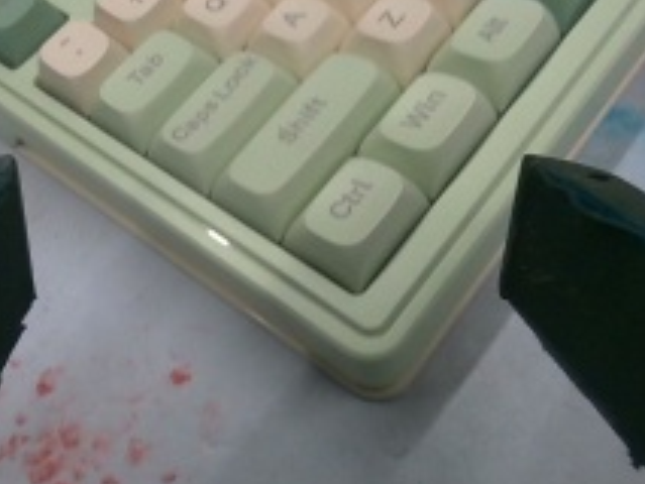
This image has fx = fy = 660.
How far into the scene is the point at (x=283, y=319), counting from the camera in cm? Roughly is fine.
=> ~13 cm
The point at (x=316, y=307) is it farther from camera than the point at (x=607, y=258)? (yes/no)
=> yes
Tell me how much more distant the point at (x=37, y=337) is than the point at (x=225, y=234). Use cm. Roughly is fine.
=> ~2 cm
Give the 3D distance separating the point at (x=316, y=307) and the point at (x=49, y=110). Use cm. Roughly is fine.
=> ~8 cm
Depth to the point at (x=49, y=110), please. Use cm. Roughly is fine.
=> ~15 cm
